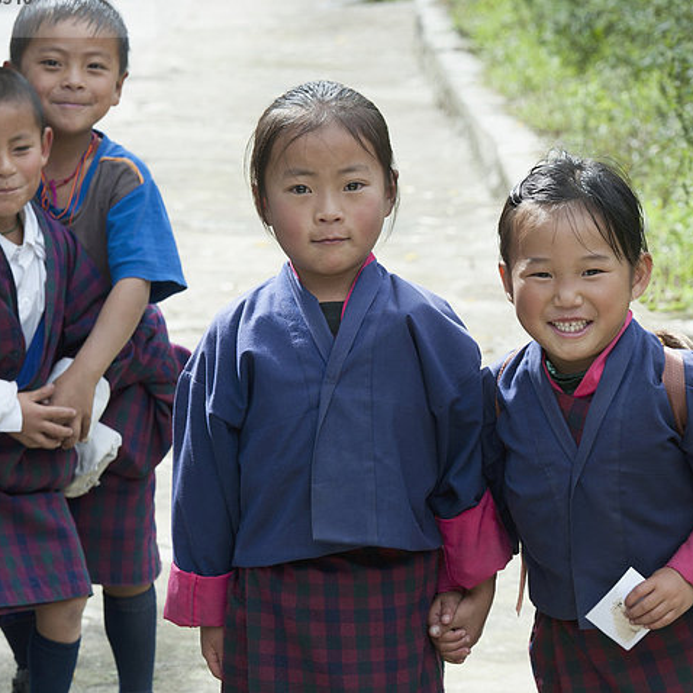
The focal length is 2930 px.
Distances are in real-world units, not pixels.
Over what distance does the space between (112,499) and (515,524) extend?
1.45m

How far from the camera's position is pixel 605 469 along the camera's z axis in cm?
434

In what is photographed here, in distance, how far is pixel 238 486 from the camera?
459 centimetres

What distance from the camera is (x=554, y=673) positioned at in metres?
4.67

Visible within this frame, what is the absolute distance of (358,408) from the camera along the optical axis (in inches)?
175

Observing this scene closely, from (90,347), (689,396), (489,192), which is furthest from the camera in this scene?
(489,192)

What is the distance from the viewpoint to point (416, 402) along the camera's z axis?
451 centimetres

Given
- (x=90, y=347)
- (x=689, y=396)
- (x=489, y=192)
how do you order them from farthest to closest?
(x=489, y=192)
(x=90, y=347)
(x=689, y=396)

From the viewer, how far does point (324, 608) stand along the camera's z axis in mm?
4506

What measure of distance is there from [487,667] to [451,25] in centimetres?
1626

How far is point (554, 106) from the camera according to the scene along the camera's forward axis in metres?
15.1

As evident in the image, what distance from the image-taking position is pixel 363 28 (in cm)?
2711

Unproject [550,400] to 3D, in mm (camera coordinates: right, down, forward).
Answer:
(309, 83, 4450)

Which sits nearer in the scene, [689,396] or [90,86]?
[689,396]

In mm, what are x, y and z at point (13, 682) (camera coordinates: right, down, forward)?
(-682, 688, 6013)

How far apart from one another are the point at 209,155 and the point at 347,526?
13039 millimetres

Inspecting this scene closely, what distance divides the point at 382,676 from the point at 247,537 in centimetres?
30

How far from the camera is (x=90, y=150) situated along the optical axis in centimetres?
569

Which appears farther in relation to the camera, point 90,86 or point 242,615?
point 90,86

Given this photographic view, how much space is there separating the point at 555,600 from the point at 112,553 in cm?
152

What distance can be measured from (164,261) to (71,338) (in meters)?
0.23

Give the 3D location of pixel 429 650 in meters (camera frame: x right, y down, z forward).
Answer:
(0.13, 0.48, 4.65)
